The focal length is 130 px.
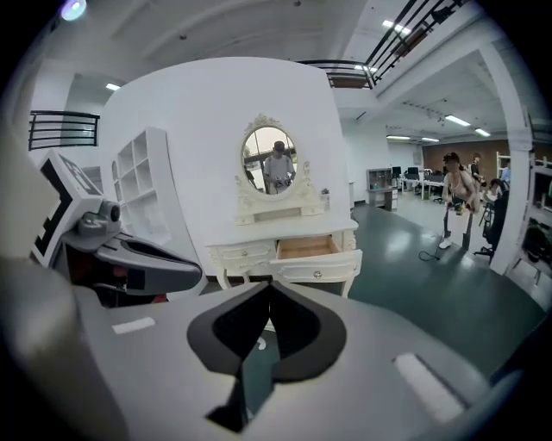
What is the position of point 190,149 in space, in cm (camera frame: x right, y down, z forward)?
(-80.4, -66.7, 104.3)

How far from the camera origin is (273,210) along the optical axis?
100.3 cm

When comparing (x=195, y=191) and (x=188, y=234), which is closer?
(x=195, y=191)

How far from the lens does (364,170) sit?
3.471 meters

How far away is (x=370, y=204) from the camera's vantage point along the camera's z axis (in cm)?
357.2

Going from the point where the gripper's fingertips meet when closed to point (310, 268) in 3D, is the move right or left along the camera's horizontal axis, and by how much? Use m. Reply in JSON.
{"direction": "right", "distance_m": 0.159}

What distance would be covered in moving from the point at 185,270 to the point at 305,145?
1.103 meters

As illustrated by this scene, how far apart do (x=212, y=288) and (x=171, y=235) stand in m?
0.796

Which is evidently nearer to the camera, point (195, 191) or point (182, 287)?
point (182, 287)

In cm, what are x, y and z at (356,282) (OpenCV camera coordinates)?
(86.6, 66.6, 115.2)

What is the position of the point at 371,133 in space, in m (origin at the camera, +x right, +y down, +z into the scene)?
(3.114, -2.742, 3.148)

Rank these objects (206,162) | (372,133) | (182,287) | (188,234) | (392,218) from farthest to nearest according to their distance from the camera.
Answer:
(372,133), (392,218), (188,234), (206,162), (182,287)

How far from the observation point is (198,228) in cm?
128.4

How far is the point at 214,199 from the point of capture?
1155 millimetres

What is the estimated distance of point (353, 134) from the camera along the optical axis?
3276 mm

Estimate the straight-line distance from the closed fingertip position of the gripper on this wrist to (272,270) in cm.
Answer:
49.6

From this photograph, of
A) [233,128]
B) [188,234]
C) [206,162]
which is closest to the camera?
[233,128]

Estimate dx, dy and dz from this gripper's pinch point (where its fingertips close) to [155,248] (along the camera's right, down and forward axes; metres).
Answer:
(-0.129, -0.019, 0.011)

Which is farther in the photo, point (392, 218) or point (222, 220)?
point (392, 218)

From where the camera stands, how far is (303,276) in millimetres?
536

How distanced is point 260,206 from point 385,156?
472.6 centimetres

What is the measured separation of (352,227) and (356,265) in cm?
24.7

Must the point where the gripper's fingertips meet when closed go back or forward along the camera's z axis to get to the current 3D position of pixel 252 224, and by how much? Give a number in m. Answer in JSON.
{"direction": "forward", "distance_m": 0.937}

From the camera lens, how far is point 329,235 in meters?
0.728

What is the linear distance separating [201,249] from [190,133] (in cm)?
123.6

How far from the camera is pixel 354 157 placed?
11.261 ft

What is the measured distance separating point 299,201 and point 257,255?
549 mm
